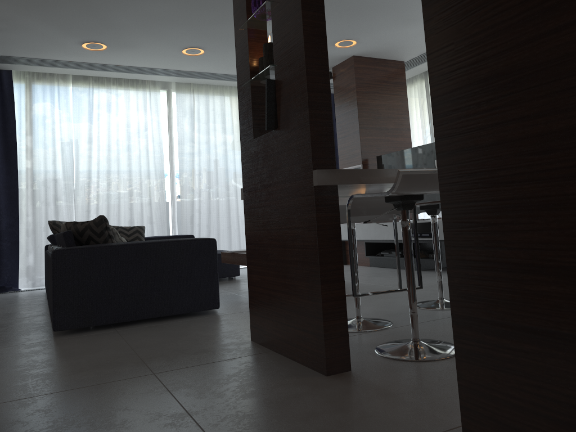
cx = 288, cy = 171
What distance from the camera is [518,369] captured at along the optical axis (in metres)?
1.09

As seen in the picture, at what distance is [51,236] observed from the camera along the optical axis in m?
4.57

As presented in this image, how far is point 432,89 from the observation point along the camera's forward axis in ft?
4.33

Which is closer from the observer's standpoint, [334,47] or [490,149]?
[490,149]

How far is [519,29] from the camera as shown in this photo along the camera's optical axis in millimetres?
1081

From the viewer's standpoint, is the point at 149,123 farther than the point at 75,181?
Yes

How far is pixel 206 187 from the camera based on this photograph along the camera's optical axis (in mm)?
6774

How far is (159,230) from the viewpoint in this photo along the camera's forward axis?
256 inches

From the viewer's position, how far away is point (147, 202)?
21.2 feet

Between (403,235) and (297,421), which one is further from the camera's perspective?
(403,235)

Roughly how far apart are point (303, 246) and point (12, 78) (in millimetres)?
5298

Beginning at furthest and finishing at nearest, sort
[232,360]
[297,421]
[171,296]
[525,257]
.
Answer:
[171,296] > [232,360] > [297,421] > [525,257]

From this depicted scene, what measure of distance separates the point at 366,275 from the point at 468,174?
3.90m

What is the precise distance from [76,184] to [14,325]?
3011 millimetres

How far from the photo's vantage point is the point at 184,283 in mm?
3211

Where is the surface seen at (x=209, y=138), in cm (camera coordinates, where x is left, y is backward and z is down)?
(108, -684, -46)

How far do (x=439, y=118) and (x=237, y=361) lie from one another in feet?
4.51

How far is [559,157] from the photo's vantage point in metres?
1.00

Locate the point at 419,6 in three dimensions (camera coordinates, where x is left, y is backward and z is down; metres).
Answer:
(-1.26, -4.77, -1.59)

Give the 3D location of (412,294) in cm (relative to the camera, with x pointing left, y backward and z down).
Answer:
(-53, -211, 52)

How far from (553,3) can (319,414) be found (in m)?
1.24

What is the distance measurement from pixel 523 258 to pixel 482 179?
0.20 metres

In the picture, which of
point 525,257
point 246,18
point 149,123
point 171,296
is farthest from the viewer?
point 149,123
